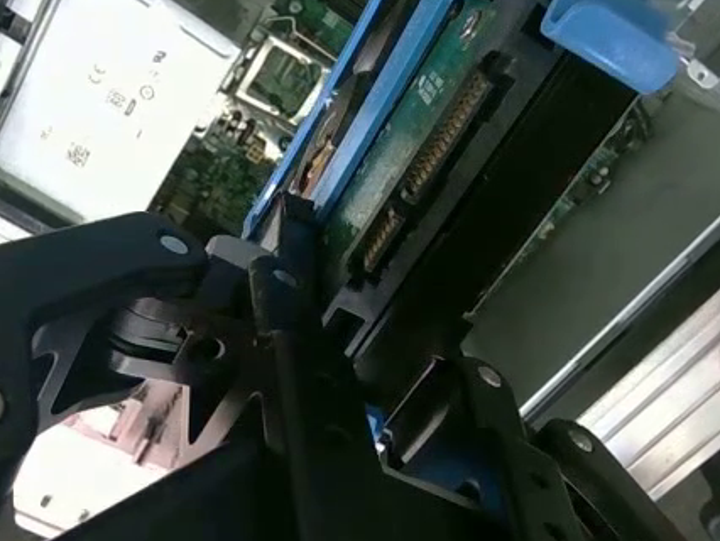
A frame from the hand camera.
- the disk at (421,122) camera distance: 13.0cm.
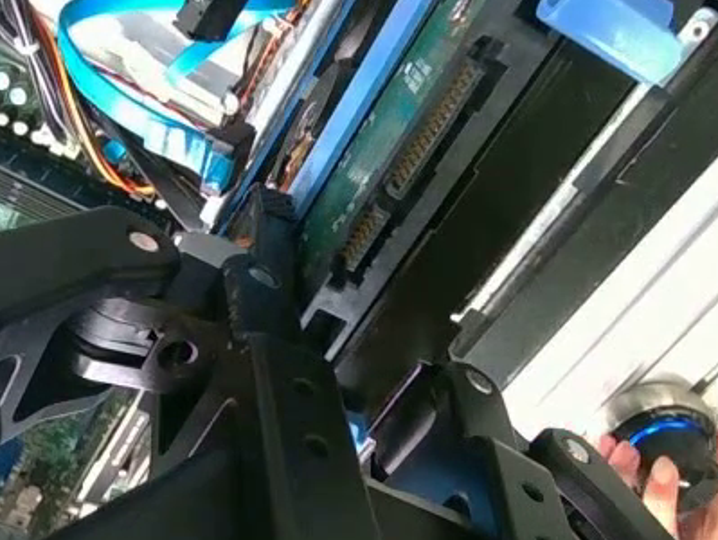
- pixel (531,294) camera distance: 20.9cm.
